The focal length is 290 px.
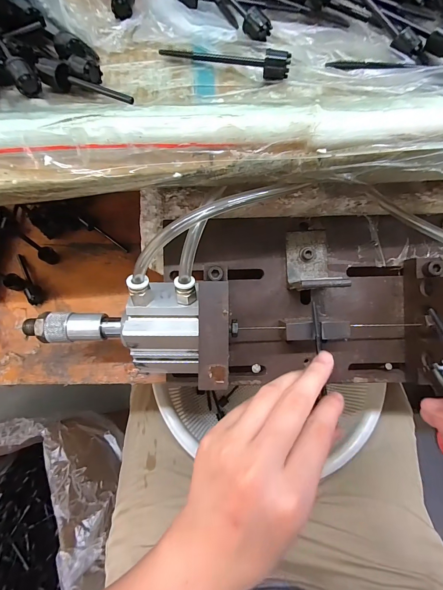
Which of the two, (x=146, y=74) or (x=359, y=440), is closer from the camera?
(x=146, y=74)

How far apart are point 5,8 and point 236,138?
0.592 feet

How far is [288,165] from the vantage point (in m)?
0.174

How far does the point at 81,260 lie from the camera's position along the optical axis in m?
0.316

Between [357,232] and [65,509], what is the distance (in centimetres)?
58.5

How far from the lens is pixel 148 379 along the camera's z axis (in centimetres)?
28.1

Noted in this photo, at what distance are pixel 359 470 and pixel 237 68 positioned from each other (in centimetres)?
46.9

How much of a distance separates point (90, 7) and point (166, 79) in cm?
8.7

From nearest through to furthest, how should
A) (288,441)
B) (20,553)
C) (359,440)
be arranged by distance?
(288,441) < (359,440) < (20,553)

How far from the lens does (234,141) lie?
16.6 cm

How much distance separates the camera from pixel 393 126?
165 millimetres

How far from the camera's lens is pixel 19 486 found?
26.54 inches

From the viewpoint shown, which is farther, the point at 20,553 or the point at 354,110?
the point at 20,553

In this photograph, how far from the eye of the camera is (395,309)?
25.7 centimetres

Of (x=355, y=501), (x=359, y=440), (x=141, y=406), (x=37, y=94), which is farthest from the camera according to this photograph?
(x=141, y=406)

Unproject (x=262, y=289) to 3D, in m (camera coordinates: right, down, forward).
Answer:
(0.036, -0.005, 0.256)

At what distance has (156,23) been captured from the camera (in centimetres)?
19.2

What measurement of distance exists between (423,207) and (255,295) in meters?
0.178

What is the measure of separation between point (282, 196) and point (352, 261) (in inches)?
3.40

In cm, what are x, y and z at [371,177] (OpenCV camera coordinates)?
(9.5, -7.5, 18.6)

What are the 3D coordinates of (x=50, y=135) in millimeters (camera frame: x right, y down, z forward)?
(-97, -90, 165)

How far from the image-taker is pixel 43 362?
28.3 cm

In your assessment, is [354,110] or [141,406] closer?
[354,110]
